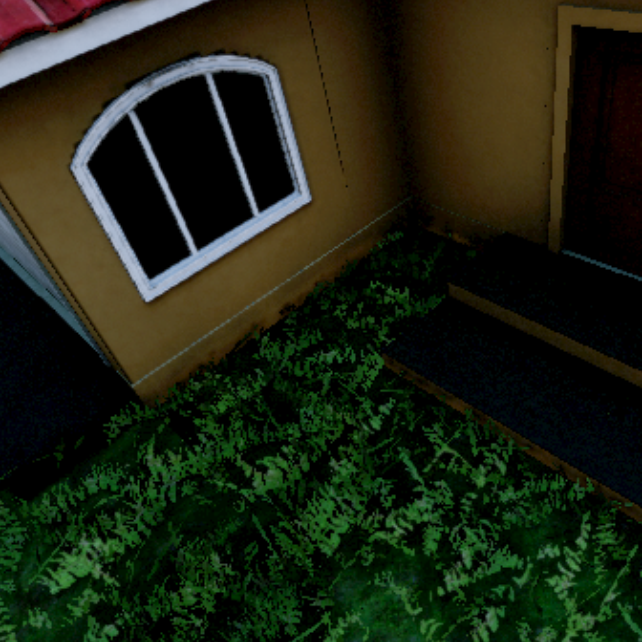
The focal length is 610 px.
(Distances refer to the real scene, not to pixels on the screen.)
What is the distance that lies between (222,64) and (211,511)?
3.75 meters

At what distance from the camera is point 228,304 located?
6.42m

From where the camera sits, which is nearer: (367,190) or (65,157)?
(65,157)

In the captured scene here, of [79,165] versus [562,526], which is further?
[79,165]

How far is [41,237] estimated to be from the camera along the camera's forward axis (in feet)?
16.5

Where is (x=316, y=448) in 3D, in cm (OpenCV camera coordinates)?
(-2, 113, 527)

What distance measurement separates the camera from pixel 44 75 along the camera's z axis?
4672mm

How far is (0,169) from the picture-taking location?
4.71 meters

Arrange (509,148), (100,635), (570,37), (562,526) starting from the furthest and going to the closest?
(509,148) → (570,37) → (100,635) → (562,526)

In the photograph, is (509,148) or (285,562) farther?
(509,148)

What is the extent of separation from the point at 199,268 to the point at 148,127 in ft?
4.28

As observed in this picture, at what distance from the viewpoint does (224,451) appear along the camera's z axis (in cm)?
552

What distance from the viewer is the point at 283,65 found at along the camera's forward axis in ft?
19.1

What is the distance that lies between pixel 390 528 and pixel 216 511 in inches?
60.4

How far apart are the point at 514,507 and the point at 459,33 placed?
419 cm

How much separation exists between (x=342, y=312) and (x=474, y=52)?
9.28ft

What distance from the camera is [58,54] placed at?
4.21 meters

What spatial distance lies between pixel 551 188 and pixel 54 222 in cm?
430

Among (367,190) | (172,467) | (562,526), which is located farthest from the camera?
(367,190)

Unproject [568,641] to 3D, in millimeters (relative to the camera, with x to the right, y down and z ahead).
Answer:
(1587, 2054, 3587)

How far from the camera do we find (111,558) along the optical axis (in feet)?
16.4

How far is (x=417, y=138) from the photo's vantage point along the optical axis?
6.89m

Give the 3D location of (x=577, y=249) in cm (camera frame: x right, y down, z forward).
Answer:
(258, -69, 598)
